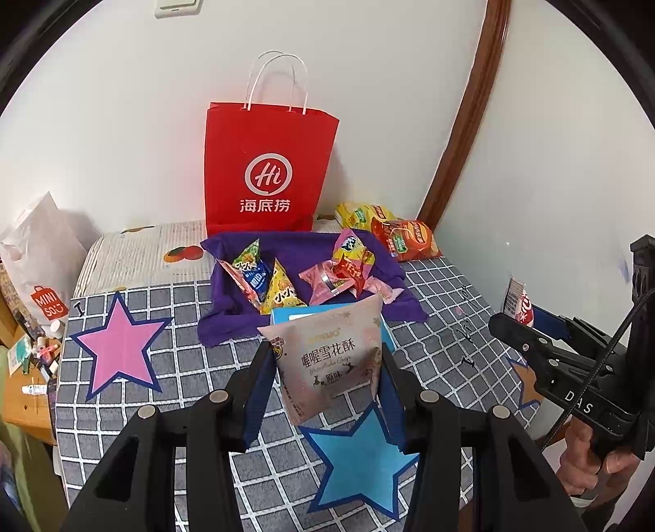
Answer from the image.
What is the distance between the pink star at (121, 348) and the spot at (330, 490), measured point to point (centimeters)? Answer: 33.7 cm
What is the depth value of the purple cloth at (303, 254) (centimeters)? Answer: 50.6 cm
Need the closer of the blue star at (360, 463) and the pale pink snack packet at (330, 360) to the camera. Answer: the pale pink snack packet
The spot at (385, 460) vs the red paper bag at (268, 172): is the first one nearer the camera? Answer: yep
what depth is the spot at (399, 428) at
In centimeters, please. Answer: 6.9 cm
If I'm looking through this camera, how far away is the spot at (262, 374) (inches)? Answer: 3.5 in
